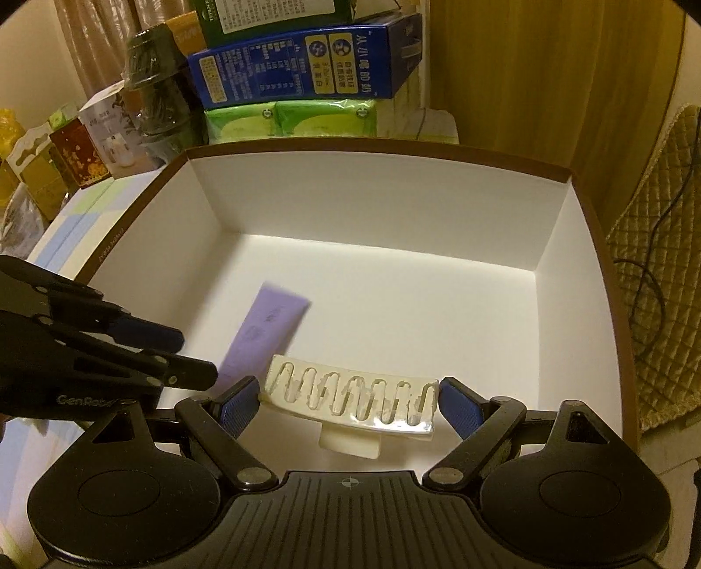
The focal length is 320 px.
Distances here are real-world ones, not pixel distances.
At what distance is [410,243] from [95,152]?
0.648 meters

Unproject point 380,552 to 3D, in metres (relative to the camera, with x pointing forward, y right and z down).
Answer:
(0.039, 0.005, 0.037)

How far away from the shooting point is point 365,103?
319mm

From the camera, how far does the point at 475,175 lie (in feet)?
0.711

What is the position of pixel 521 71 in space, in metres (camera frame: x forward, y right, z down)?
(0.391, 0.289, -0.390)

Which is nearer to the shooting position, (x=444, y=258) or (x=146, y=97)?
(x=444, y=258)

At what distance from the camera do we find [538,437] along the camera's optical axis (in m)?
0.079

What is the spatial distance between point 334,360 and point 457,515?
20.9 centimetres

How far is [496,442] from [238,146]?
0.284 m

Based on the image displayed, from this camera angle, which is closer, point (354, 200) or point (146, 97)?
point (354, 200)

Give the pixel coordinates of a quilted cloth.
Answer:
[657, 245]

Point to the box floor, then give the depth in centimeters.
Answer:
(416, 307), 27.1 centimeters

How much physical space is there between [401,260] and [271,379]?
0.640 ft

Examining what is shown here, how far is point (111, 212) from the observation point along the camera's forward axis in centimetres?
44.4

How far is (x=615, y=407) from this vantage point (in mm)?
106

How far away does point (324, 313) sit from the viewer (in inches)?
10.92

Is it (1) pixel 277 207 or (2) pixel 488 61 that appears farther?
(2) pixel 488 61

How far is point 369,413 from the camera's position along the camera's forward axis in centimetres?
12.8

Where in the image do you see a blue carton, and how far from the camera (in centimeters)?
(307, 66), 30.1 centimeters

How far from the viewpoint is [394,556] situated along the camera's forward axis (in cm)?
3.8
